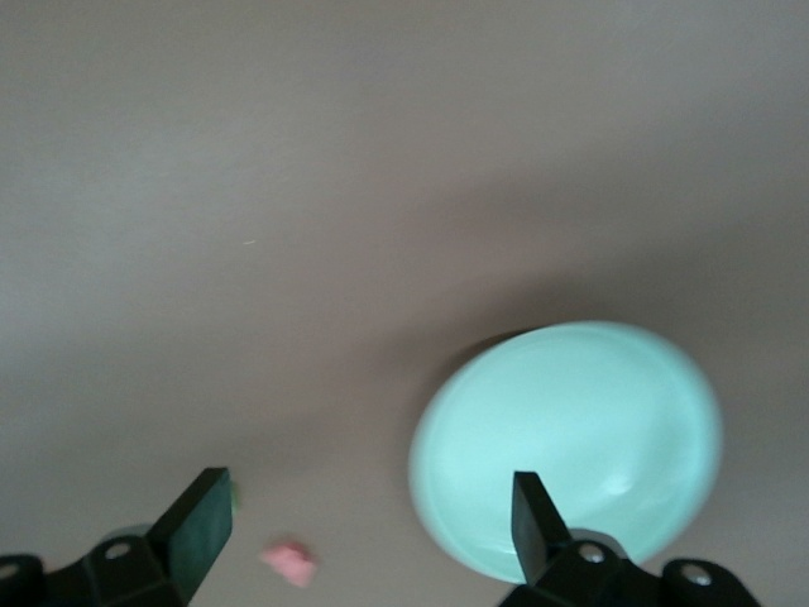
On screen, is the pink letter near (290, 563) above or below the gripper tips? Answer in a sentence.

In the picture, the pink letter near (290, 563) is below the gripper tips.

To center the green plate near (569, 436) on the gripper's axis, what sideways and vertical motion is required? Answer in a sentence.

To center the green plate near (569, 436) on the tool axis, the gripper moves 12.4 cm right and 5.1 cm down.

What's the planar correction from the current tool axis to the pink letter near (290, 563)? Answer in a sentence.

Move the gripper 7.5 cm left and 15.4 cm down.

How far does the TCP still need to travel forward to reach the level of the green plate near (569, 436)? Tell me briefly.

Around 16.8 cm to go.

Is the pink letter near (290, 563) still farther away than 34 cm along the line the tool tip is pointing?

no

